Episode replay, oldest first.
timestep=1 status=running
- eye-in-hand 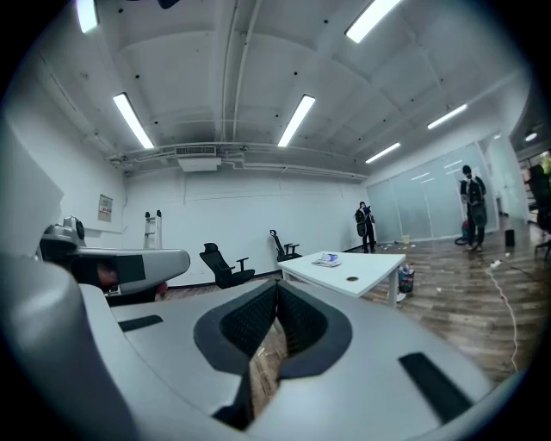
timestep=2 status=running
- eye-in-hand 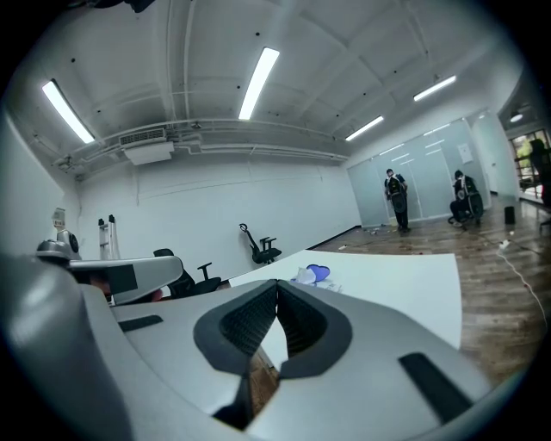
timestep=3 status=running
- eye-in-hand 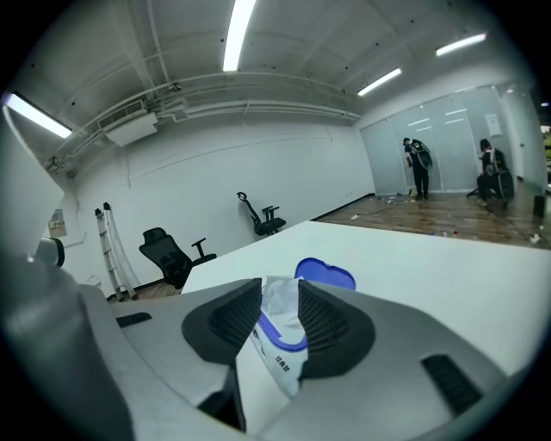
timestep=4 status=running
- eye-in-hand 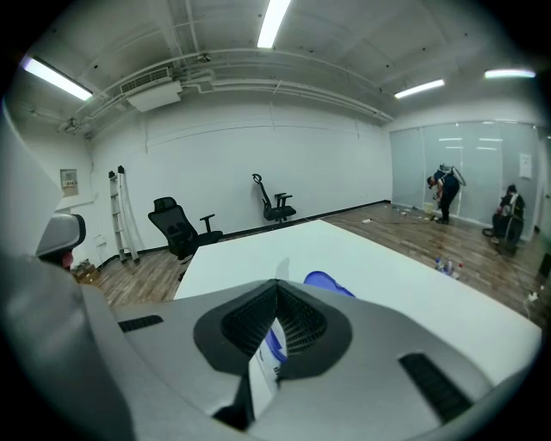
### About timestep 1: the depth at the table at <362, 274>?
Approx. 0.57 meters

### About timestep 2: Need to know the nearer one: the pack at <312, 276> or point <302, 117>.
The pack at <312, 276>

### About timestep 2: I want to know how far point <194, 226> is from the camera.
Approx. 2.29 meters

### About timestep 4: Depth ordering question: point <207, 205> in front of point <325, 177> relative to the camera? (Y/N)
Y

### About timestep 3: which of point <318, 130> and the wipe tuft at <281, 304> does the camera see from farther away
Point <318, 130>

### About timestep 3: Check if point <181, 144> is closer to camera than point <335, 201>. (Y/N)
Y

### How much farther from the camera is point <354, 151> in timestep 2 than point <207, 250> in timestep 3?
1.70 meters

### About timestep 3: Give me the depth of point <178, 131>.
Approx. 1.89 meters

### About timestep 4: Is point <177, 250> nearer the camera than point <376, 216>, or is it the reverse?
Point <177, 250>

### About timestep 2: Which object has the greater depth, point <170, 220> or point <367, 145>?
Point <367, 145>

